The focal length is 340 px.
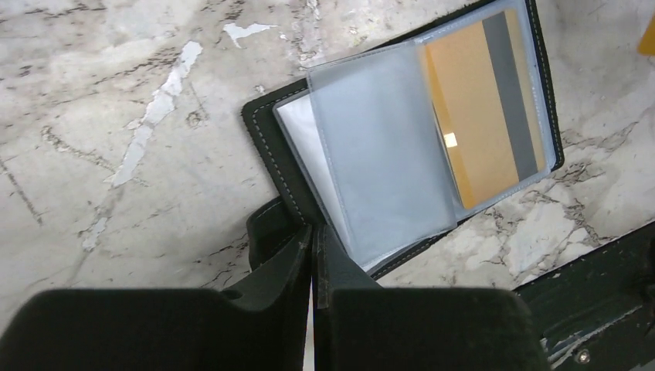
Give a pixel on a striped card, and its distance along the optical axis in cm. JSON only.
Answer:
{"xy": [478, 116], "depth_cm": 16.4}

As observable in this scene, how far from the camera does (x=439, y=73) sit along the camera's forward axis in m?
0.153

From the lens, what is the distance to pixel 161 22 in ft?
0.404

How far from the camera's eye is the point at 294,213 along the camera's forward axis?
0.484ft

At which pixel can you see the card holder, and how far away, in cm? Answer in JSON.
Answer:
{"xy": [371, 154], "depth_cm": 15.1}

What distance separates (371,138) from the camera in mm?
149

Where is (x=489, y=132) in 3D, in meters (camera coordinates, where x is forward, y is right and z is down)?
(0.168, 0.080, -0.029)

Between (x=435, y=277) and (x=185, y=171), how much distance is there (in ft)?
0.468

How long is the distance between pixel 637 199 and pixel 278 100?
27.0 centimetres

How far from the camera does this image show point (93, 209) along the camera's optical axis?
127mm

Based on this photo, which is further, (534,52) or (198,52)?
(534,52)

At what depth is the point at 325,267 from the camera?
0.306 ft

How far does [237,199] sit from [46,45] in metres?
0.084

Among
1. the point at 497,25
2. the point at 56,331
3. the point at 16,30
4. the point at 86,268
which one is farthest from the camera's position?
the point at 497,25

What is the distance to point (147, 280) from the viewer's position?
139mm

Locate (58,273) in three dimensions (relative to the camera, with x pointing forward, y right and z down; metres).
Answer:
(0.127, -0.105, 0.032)

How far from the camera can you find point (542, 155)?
182 mm

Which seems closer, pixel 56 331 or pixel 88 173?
pixel 56 331

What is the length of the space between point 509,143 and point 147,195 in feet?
0.568
